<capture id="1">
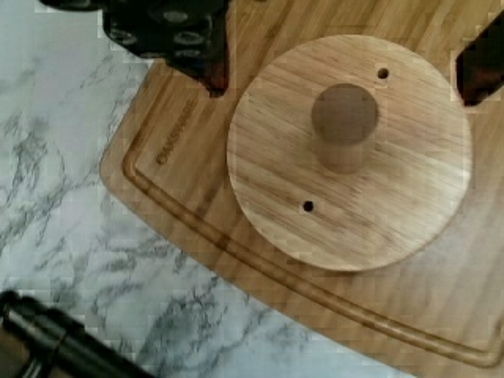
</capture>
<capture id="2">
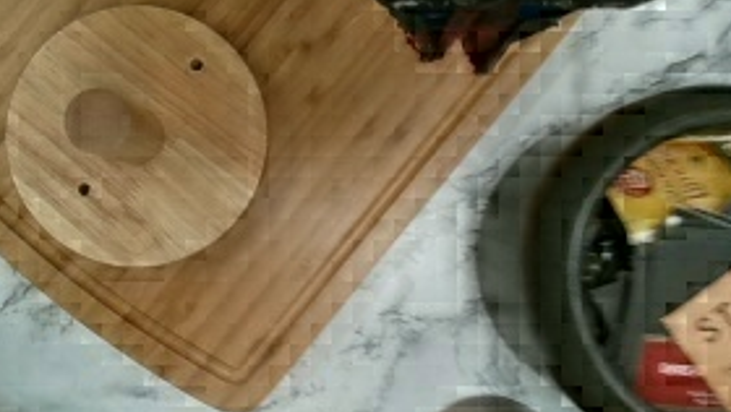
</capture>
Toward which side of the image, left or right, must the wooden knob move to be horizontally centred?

right

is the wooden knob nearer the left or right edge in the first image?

right

